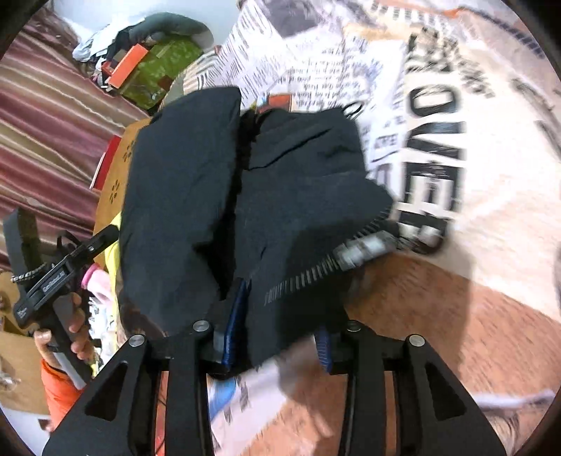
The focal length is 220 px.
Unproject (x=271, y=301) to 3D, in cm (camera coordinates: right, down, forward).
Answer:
(-0.1, 3.3, 10.0)

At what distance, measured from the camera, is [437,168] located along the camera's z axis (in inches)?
2.99

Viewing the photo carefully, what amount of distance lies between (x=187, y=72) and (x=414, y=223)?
87.6cm

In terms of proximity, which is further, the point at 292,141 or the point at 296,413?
the point at 292,141

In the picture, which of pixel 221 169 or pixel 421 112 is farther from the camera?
pixel 221 169

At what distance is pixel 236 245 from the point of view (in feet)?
0.493

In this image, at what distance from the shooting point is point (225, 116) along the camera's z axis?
0.615 feet

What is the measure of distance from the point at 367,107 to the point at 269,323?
0.467ft

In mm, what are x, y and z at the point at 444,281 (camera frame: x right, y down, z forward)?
(75, 22, 72)

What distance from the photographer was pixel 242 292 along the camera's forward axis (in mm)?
104

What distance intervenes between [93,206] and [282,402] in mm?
1551

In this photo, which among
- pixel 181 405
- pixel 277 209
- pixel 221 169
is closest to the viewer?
pixel 181 405

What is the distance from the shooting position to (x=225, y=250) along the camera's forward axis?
0.156m

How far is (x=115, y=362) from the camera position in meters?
0.050

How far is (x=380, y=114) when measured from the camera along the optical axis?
10.5 cm

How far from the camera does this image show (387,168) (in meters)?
0.102

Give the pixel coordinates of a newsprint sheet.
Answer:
[473,105]

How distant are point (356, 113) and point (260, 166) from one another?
0.083 m
